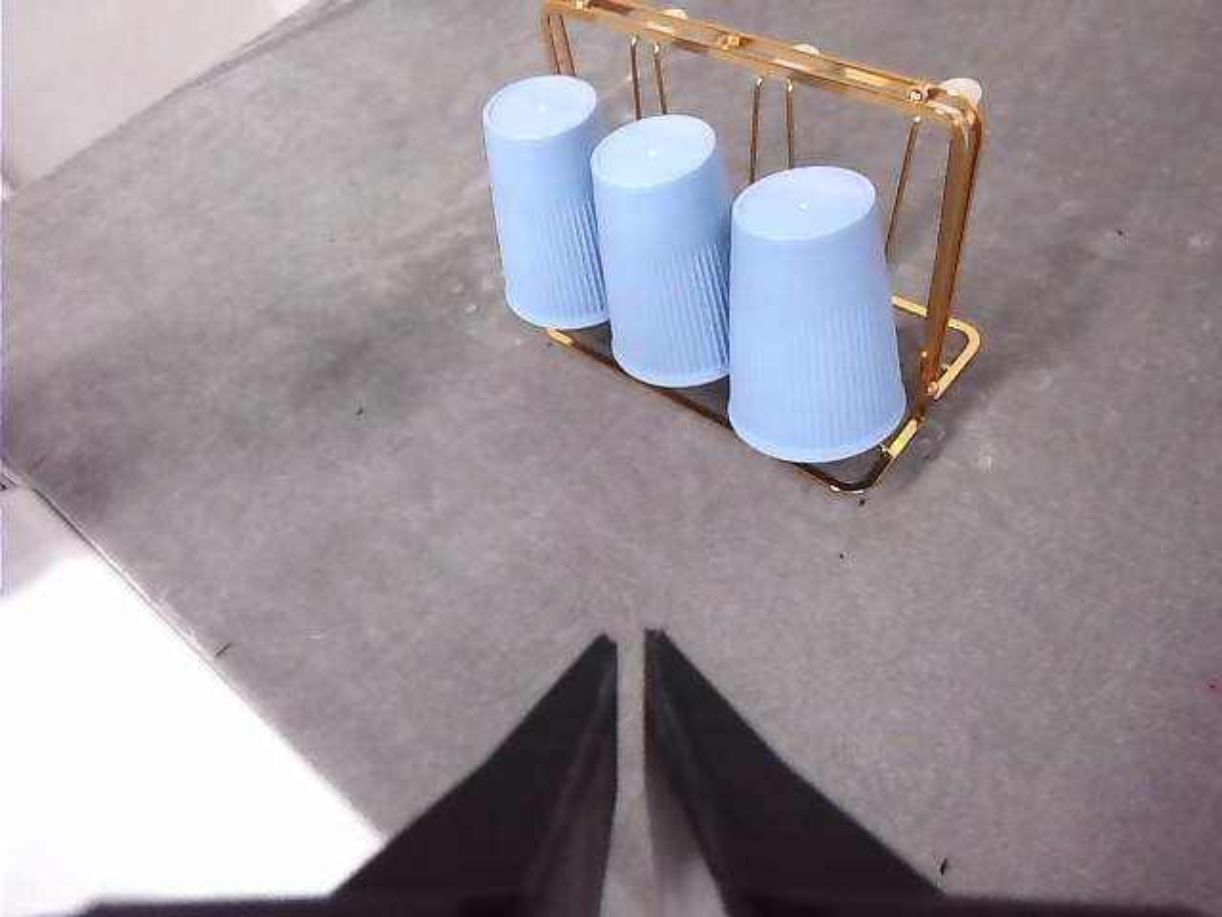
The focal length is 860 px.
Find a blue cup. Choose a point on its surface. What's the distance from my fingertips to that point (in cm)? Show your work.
Where the fingertips would meet: at (633, 662), depth: about 12.3 cm
Blue cup: at (545, 128), depth: about 40.1 cm
Ahead = object depth - fingertip depth = 40.1 - 12.3 = 27.8 cm
Right of the fingertips: about -3.9 cm
Down from the fingertips: about -18.1 cm
Straight-line distance = sqrt(ahead^2 + right^2 + down^2) = sqrt(27.8^2 + (-3.9)^2 + (-18.1)^2) = 33.4 cm
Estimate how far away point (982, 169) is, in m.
0.550
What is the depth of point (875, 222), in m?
0.337
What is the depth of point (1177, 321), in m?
0.452
